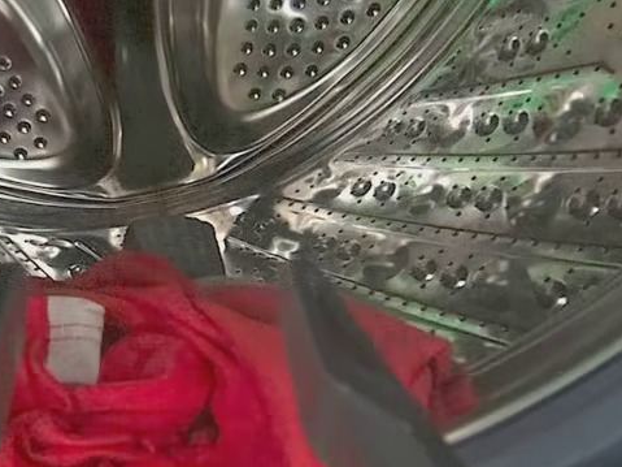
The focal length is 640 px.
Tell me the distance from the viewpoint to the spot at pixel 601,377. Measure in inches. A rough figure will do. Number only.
8

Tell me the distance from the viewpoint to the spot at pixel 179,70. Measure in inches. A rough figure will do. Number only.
16

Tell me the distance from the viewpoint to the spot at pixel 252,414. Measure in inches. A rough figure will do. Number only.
8

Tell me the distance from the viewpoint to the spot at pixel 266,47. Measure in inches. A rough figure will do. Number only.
17

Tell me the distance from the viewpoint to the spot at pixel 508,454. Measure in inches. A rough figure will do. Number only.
8

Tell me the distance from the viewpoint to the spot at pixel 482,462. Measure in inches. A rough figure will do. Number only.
8

